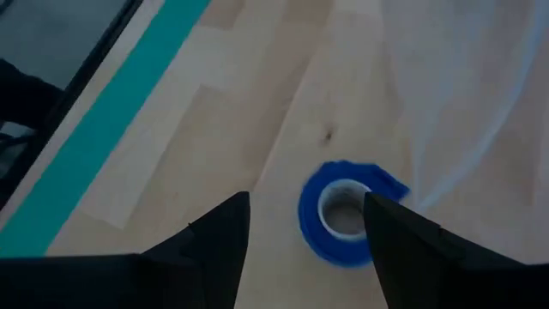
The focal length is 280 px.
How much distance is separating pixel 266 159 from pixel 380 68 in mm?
114

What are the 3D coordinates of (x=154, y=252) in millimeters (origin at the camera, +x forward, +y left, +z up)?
(61, 27, -22)

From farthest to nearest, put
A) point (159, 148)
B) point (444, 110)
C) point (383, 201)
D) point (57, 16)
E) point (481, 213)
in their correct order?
point (57, 16) → point (159, 148) → point (444, 110) → point (481, 213) → point (383, 201)

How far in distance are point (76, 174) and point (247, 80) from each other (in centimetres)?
16.4

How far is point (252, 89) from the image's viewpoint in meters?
0.230

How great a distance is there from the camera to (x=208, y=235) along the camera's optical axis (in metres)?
0.070

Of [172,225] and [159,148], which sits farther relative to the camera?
[159,148]

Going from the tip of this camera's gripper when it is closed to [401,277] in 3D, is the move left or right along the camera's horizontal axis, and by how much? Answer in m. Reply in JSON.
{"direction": "right", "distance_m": 0.024}

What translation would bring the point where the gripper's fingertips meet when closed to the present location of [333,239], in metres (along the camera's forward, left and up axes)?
(0.021, -0.016, -0.021)

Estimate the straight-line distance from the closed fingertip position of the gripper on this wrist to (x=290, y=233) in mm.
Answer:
84

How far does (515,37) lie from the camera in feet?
0.678

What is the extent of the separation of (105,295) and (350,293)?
16.3cm

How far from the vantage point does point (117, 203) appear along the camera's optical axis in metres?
0.215

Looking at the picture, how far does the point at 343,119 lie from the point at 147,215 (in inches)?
6.44

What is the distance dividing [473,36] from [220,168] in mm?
220

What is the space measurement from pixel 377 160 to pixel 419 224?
124 millimetres

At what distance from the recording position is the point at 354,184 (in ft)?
0.454

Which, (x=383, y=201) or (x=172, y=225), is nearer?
(x=383, y=201)

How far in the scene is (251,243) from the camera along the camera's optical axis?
0.189 metres

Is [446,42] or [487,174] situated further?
[446,42]

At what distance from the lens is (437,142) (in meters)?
0.191

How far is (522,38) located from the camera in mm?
205

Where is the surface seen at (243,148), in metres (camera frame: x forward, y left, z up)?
(0.214, 0.026, 0.006)

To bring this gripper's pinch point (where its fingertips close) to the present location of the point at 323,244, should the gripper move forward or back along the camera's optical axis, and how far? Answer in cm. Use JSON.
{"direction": "forward", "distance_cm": 2.2}

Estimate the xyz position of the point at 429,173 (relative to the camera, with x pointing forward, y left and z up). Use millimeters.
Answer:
(185, -102, -12)

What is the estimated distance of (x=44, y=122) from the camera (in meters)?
0.258

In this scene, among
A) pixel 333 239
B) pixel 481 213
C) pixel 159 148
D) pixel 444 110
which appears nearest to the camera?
pixel 333 239
